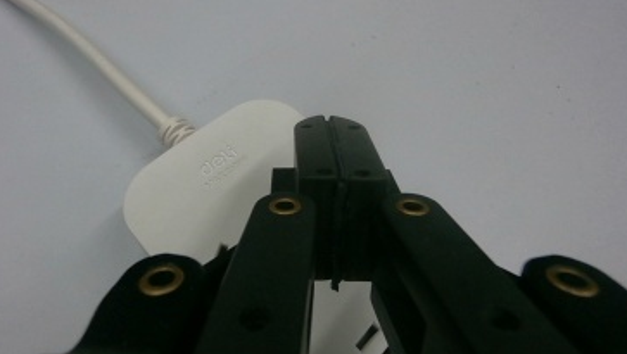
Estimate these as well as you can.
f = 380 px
The point at [443, 230] is how far from the camera? (in cm)
Answer: 7.2 cm
In this image, which is closer: the point at [484, 52] or the point at [582, 284]?
Answer: The point at [582, 284]
how far away is the point at [263, 187] from the camera in this shot
(in cm)
Answer: 11.8 cm
